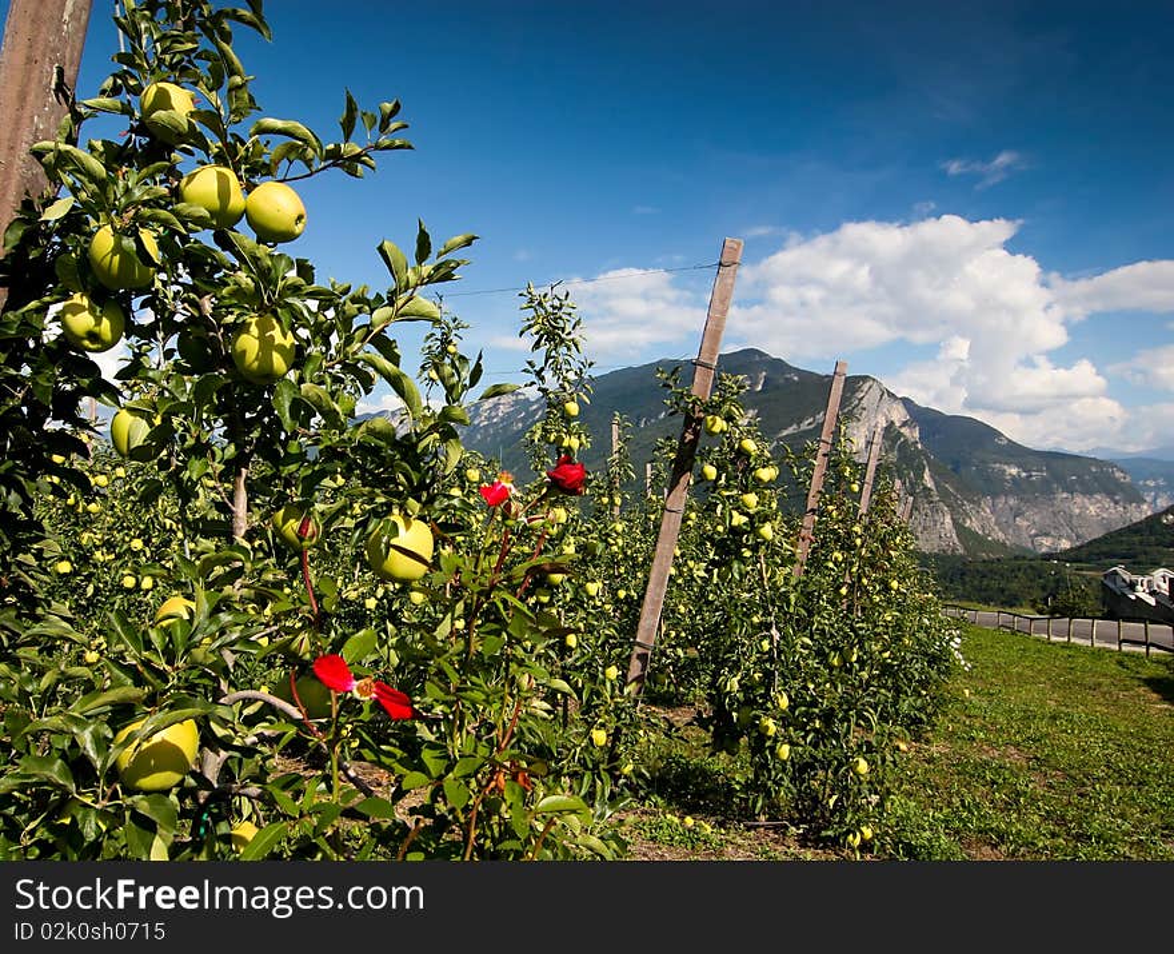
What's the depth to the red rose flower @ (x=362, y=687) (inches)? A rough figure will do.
About 27 inches
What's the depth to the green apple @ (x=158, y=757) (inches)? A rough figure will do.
About 26 inches
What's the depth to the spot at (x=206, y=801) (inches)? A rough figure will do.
About 32 inches
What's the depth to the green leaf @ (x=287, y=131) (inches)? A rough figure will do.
About 32 inches
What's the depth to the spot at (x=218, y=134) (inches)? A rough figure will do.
About 31 inches
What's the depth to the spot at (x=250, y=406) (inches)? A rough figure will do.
About 32 inches
